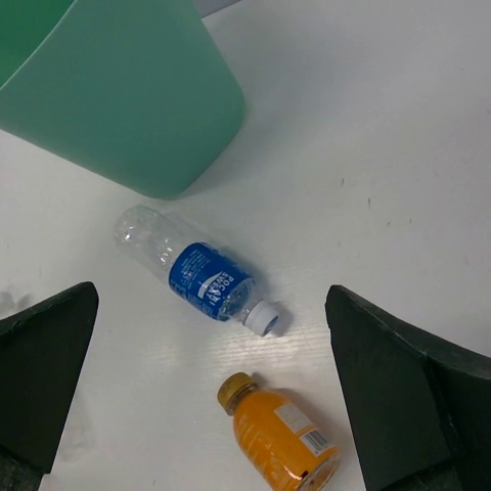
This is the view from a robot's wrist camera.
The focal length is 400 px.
Is the blue-label bottle found on the right side of the jaws from the camera's view? Return a boolean. -> false
Forward gap along the gripper's pointing direction between gripper tips and the blue-label bottle? -> 0.150 metres along the approach axis.
What's the sideways correction so the jaws line up with the bin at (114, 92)? -> Around 0.086 metres to the left.
What's the along-axis gap between the gripper tips and the bin? -> Around 0.221 metres forward.
